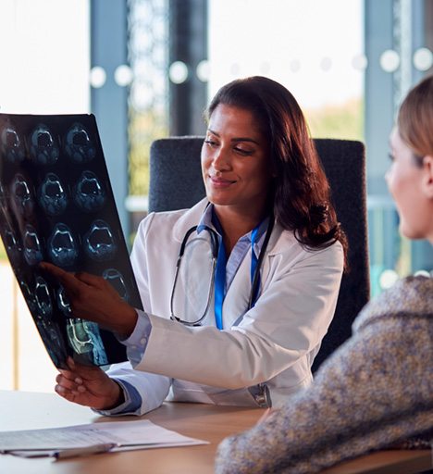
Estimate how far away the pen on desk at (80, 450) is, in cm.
180.6
